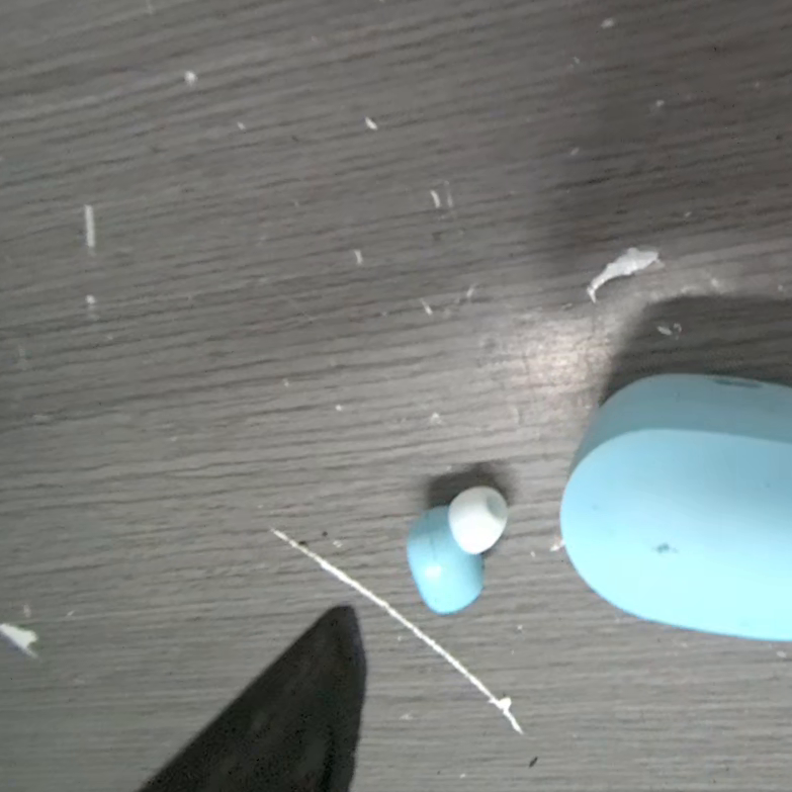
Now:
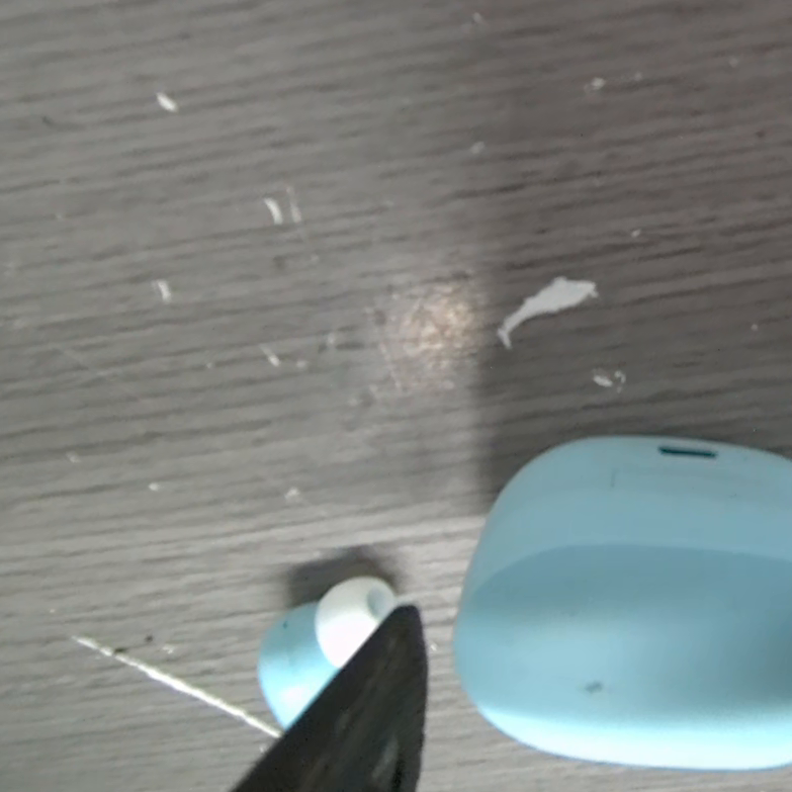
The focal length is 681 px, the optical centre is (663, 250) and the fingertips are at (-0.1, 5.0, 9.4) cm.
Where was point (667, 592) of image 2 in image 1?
[719, 474]
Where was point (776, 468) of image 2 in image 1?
out of view
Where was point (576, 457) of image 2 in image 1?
[649, 385]
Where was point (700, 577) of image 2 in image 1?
[733, 464]
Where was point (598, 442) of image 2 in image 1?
[666, 376]
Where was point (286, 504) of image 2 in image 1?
[430, 425]
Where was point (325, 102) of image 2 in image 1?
[473, 121]
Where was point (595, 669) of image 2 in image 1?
[664, 532]
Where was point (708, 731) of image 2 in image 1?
[752, 595]
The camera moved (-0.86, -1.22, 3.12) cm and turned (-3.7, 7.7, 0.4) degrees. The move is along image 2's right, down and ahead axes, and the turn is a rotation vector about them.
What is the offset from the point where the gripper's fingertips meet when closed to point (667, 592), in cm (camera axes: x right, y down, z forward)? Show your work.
Same point in image 1: (719, 474)
Lens distortion: small
With the camera's turn undone = (719, 474) rotated by (3.7, -7.7, -0.4) degrees = (628, 426)
Parallax in y = 426 - 592 = -166 px
Pixels from centre = 426 - 250 = 176 px
Depth = (focal length * move down - pixels from centre * move ahead) / parallax = (681 * (-1.22) - 176 * 3.12) / (-166) = (-830.82 - 549.12) / (-166) = -1379.94 / (-166) = 8.3 cm
Right of the camera ≈ 0.1 cm
Down from the camera ≈ 3.9 cm
From the fingertips = (right, down, depth) - fingertips = (0.1, 3.9, 8.3) - (-0.1, 5.0, 9.4) = (0.2, -1.1, -1.1) cm
Between the fingers? maybe
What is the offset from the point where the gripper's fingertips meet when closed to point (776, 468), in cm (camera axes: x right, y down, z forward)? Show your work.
Same point in image 1: out of view, so can't triangulate
Depth ≈ 9.7 cm
Right of the camera ≈ 1.6 cm
Down from the camera ≈ 2.9 cm
From the fingertips = (right, down, depth) - fingertips = (1.6, 2.9, 9.7) - (-0.1, 5.0, 9.4) = (1.7, -2.1, 0.3) cm
Between the fingers? maybe
